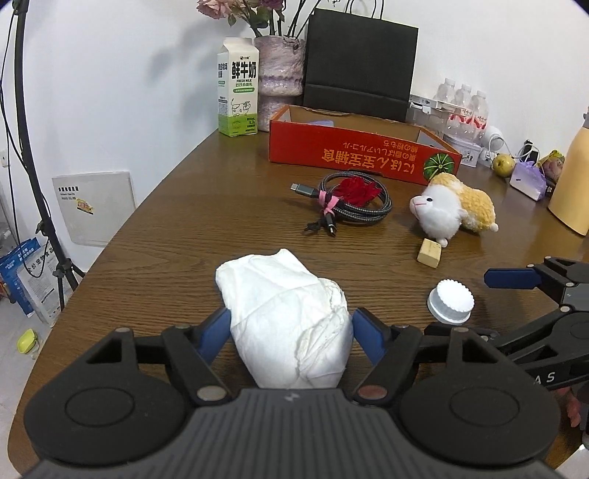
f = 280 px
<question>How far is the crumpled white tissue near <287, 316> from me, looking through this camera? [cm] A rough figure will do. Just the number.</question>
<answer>14</answer>
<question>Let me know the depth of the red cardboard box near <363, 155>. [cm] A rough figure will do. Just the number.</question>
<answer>40</answer>
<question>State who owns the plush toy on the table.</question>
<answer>Can't tell from the photo.</answer>
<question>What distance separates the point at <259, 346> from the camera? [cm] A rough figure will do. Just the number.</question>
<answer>13</answer>
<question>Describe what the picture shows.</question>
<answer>A black robotic gripper holds a crumpled white item over a brown table, with a coiled cable, a plush toy, a red box and a milk carton further back.</answer>
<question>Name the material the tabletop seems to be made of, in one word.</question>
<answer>Wood</answer>
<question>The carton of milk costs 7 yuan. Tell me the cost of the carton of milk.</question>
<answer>7 yuan</answer>
